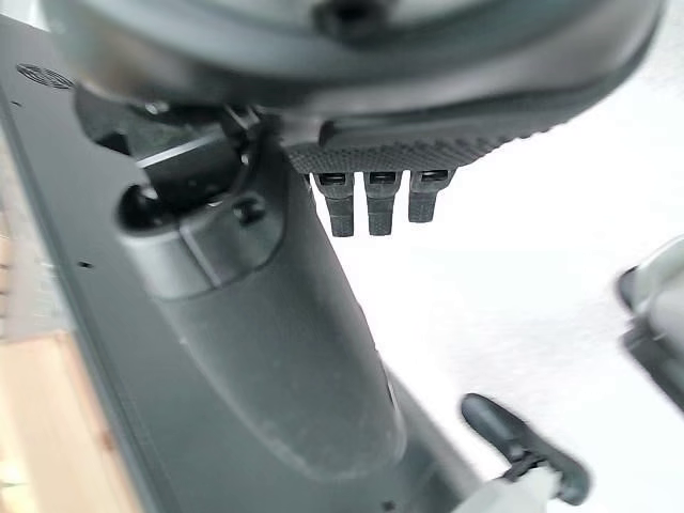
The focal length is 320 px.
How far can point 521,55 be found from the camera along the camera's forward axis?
0.04 meters

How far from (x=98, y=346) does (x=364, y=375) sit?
38.2 cm

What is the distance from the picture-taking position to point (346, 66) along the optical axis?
43 millimetres

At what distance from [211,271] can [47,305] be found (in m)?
0.44

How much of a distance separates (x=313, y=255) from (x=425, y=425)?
22.33 inches

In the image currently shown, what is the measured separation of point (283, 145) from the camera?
0.06 metres

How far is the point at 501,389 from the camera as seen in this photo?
18.84 inches

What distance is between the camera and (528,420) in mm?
462

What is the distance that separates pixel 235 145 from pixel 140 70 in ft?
0.05

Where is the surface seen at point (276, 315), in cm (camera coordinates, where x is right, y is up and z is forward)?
(-1.2, -1.0, 6.0)

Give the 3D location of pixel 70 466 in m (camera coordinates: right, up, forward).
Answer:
(-0.234, -0.177, 0.279)

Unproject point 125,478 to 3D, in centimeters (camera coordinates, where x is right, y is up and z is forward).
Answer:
(-18.6, -18.8, 28.2)

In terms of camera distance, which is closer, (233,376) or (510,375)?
(233,376)

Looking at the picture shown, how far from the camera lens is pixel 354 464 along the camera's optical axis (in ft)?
0.26

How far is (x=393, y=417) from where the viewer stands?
0.09 metres

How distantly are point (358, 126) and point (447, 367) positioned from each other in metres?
0.53

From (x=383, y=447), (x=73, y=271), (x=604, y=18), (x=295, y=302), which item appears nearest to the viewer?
(x=604, y=18)

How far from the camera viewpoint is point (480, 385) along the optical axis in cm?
49.4

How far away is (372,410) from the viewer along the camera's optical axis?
0.266ft

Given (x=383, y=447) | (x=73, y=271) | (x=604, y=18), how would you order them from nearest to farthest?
(x=604, y=18), (x=383, y=447), (x=73, y=271)

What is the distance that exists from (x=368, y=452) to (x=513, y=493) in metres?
0.44

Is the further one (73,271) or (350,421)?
(73,271)
